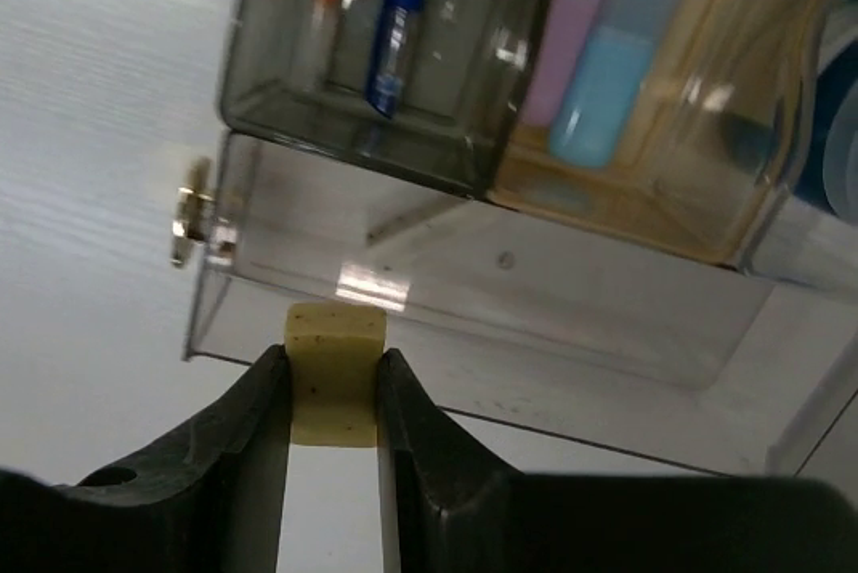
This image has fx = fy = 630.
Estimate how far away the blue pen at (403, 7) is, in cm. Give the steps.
Physical size ≈ 1.3 cm
Opposite edges: (383, 3), (421, 11)
Apparent size = √((421 - 383)² + (11 - 3)²) = 39 px
Depth = focal length · physical size / apparent size = 630 · 1.3 / 39 = 21.0 cm
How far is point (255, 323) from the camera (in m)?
0.273
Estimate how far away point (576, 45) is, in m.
0.207
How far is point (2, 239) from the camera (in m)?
0.260
